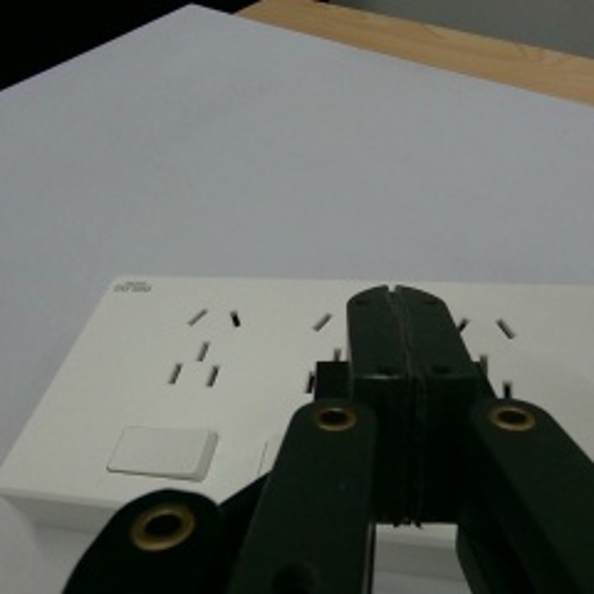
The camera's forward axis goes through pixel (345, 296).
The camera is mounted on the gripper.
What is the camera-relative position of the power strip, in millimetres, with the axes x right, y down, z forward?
(-50, 28, 164)
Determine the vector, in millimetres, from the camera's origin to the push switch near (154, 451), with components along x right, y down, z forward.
(-53, 43, 150)
